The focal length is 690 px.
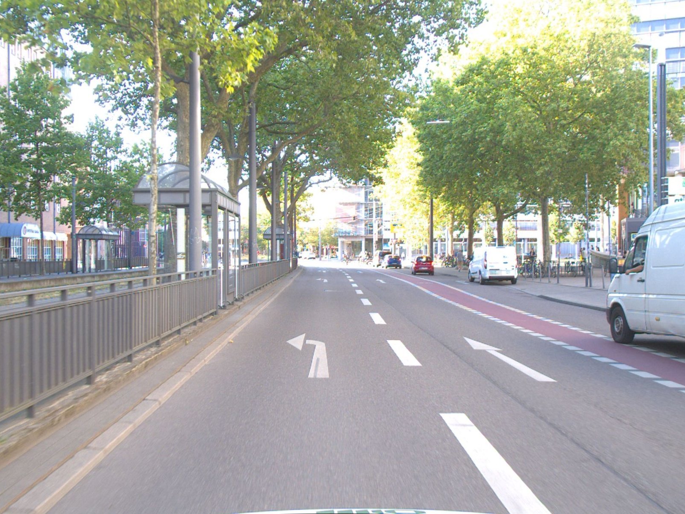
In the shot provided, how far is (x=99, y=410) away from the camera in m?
6.46

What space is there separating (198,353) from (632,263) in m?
8.00

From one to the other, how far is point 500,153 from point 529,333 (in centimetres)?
3798

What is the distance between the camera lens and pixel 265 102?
32880mm

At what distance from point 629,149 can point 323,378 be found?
3661cm

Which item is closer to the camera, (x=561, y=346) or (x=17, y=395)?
(x=17, y=395)

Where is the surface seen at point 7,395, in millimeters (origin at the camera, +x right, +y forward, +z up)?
(-2370, 4860, -936)

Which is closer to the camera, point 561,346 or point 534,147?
point 561,346

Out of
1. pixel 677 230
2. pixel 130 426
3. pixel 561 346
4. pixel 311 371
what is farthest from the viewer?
pixel 561 346

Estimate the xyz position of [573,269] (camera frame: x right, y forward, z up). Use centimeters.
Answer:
(1478, 4440, -77)

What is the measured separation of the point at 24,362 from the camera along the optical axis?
5130 millimetres

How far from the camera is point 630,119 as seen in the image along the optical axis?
128 ft

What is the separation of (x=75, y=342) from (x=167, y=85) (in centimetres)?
725

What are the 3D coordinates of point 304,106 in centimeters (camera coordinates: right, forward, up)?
(-201, 3637, 756)

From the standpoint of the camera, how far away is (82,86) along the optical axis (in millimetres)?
12887

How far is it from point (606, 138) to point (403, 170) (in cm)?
2906

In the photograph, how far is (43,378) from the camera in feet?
18.2

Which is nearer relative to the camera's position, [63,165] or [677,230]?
[677,230]

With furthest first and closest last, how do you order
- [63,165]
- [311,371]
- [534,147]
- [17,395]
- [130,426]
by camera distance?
1. [534,147]
2. [63,165]
3. [311,371]
4. [130,426]
5. [17,395]

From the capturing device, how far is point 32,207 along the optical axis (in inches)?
1558

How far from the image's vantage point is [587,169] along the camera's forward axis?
4684 cm

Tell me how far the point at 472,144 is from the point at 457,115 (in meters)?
9.26

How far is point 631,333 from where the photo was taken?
42.5 ft
